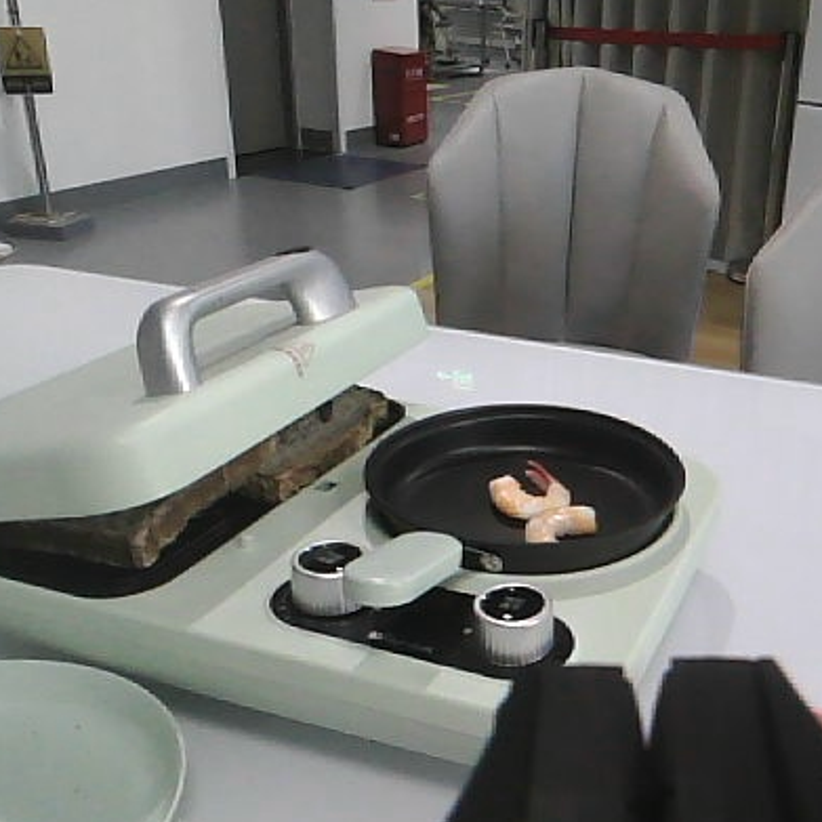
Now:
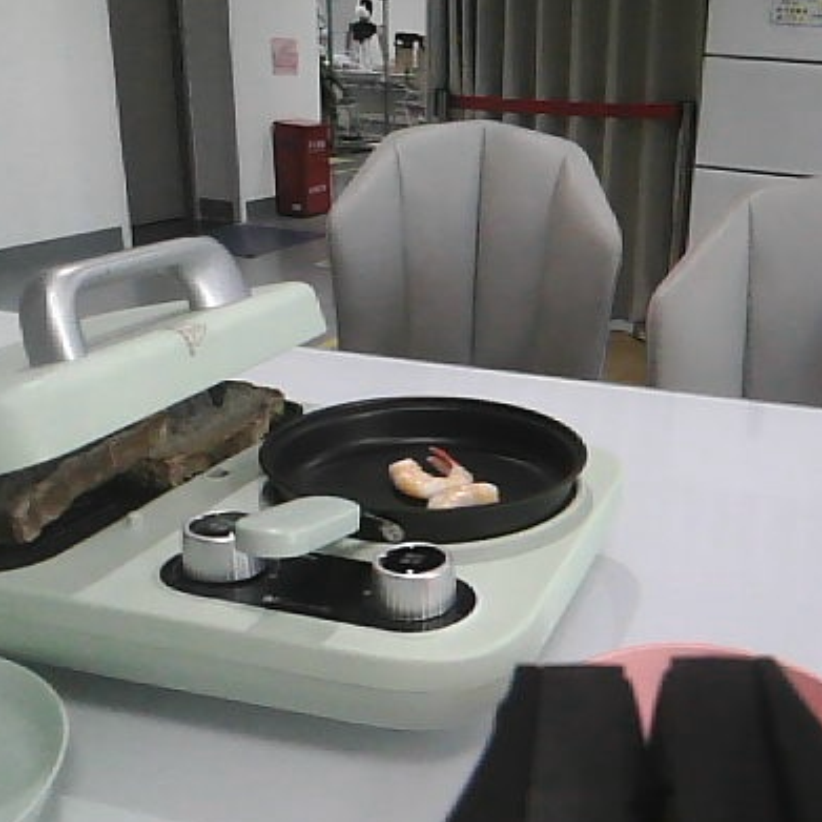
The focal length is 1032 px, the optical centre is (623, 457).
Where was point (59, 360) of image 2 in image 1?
[176, 392]
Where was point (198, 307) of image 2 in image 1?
[306, 323]
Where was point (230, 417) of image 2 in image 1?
[336, 425]
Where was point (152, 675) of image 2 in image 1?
[263, 704]
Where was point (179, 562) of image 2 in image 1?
[288, 591]
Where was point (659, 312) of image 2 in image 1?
[757, 279]
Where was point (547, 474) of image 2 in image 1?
[643, 488]
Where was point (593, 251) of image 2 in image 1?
[691, 206]
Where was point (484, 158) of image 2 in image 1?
[582, 109]
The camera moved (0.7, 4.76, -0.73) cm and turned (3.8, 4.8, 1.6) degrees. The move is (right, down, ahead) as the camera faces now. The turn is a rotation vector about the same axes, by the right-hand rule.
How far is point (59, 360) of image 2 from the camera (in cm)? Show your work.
Match in image 1: (176, 392)
Lens distortion: small
Corrected for the turn = (176, 392) rotated by (-3.8, -4.8, -1.6) degrees = (69, 474)
Shift in y = 474 - 360 = 114 px
Pixels from centre = 474 - 457 = 17 px
Depth = (focal length * move down - pixels from centre * move ahead) / shift = (1032 * 4.76 - 17 * (-0.73)) / 114 = (4912.32 - (-12.41)) / 114 = 4924.73 / 114 = 43.2 cm
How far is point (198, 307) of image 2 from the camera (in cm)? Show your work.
Match in image 1: (306, 323)
Lens distortion: small
Corrected for the turn = (306, 323) rotated by (-3.8, -4.8, -1.6) degrees = (208, 399)
Shift in y = 399 - 307 = 92 px
Pixels from centre = 399 - 457 = -58 px
Depth = (focal length * move down - pixels from centre * move ahead) / shift = (1032 * 4.76 - (-58) * (-0.73)) / 92 = (4912.32 - 42.34) / 92 = 4869.98 / 92 = 52.9 cm
